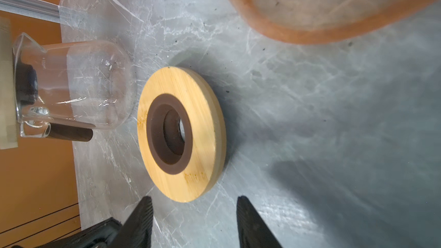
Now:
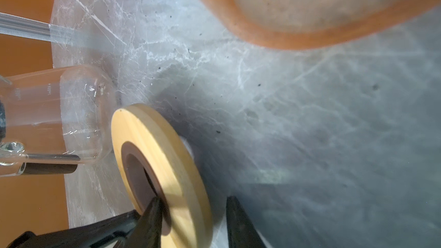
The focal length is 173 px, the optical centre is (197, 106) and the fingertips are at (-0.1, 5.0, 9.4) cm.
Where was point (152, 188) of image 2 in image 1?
[166, 141]
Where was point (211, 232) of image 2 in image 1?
[221, 169]
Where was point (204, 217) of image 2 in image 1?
[222, 152]
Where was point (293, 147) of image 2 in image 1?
[288, 96]
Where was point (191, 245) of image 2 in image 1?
[205, 174]
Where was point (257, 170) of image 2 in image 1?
[259, 118]
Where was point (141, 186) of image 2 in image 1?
[159, 139]
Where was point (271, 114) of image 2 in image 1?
[272, 72]
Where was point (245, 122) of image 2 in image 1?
[251, 80]
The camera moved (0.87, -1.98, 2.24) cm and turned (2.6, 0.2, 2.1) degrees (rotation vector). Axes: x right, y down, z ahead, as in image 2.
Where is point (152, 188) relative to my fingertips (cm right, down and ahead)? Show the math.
Same point in image 1: (166, 141)
Lens distortion: small
Without the rotation = (166, 141) rotated by (-2.6, -0.2, -2.1) degrees = (167, 150)
Disparity in y = 150 - 188 = -38 px
Pixels from centre = 150 - 106 = 44 px
Depth = (focal length · move down - pixels from centre · move ahead) / disparity = (173 · (-1.98) - 44 · 2.24) / (-38) = (-342.54 - 98.56) / (-38) = -441.1 / (-38) = 11.6 cm
Right of the camera ≈ -3.0 cm
Down from the camera ≈ 5.2 cm
From the fingertips = (right, down, depth) - fingertips = (-3.0, 5.2, 11.6) - (-0.1, 5.0, 9.4) = (-2.9, 0.2, 2.2) cm
Is that point where the fingertips would close? no
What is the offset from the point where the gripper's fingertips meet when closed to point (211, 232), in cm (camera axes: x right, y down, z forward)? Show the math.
Same point in image 1: (221, 169)
Lens distortion: small
Without the rotation = (221, 169) rotated by (-2.6, -0.2, -2.1) degrees = (223, 177)
Disparity in y = 177 - 232 = -55 px
Pixels from centre = 177 - 106 = 71 px
Depth = (focal length · move down - pixels from centre · move ahead) / disparity = (173 · (-1.98) - 71 · 2.24) / (-55) = (-342.54 - 159.04) / (-55) = -501.58 / (-55) = 9.1 cm
Right of the camera ≈ 0.8 cm
Down from the camera ≈ 6.2 cm
From the fingertips = (right, down, depth) - fingertips = (0.8, 6.2, 9.1) - (-0.1, 5.0, 9.4) = (0.9, 1.2, -0.3) cm
Is that point where the fingertips would close? yes
